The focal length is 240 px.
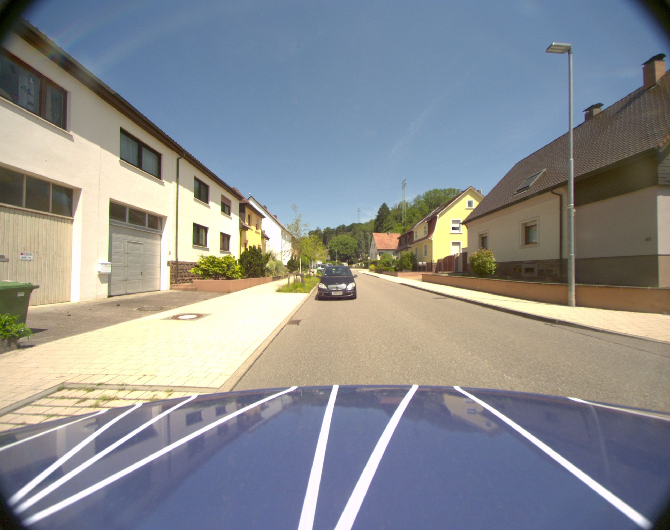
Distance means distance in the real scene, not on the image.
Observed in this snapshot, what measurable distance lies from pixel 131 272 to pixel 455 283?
53.9 feet

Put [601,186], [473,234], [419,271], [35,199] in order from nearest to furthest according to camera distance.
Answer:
[35,199]
[601,186]
[473,234]
[419,271]

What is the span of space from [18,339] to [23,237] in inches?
179

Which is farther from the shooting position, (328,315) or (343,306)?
(343,306)

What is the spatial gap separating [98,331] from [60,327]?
91 cm

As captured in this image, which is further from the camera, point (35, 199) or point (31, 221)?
point (35, 199)

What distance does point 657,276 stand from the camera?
26.8 feet

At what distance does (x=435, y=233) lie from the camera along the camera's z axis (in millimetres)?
27269

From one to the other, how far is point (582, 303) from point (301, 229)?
46.0 feet

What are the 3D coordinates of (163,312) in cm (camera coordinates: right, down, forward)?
(-569, 147, 776)

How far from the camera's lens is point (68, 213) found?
8000 mm

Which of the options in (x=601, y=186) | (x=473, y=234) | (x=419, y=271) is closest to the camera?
(x=601, y=186)

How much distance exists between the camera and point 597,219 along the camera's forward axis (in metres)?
10.1

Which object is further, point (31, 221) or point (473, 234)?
point (473, 234)

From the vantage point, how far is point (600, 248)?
32.6 ft

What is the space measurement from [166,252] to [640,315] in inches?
680

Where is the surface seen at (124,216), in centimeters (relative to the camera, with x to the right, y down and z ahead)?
(-1051, -254, 1167)

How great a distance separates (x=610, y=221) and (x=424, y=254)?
2096cm

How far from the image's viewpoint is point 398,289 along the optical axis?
53.2 feet

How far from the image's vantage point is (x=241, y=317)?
7339 mm

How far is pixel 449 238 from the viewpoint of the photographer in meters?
27.4

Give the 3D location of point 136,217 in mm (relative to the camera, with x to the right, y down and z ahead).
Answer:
(-9891, -2489, 11654)

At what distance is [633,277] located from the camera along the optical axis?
348 inches
